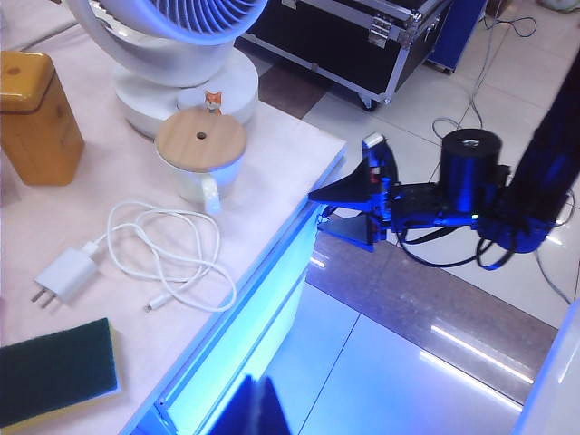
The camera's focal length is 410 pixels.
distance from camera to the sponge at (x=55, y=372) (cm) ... 36.2
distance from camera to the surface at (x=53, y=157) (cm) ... 48.6
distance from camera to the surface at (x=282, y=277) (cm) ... 67.1
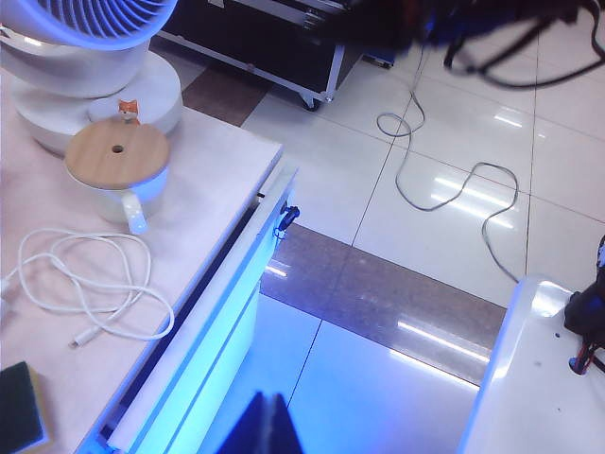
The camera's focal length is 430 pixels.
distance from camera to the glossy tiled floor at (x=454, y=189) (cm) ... 174.9
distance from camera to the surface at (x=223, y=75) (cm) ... 199.3
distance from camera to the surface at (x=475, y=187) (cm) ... 177.8
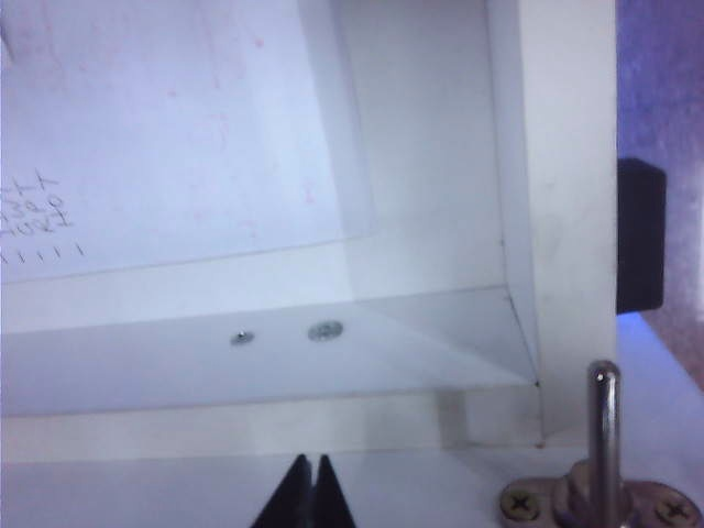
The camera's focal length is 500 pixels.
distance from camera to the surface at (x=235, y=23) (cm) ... 17.3
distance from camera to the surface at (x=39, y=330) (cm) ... 23.7
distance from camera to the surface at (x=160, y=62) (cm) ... 18.1
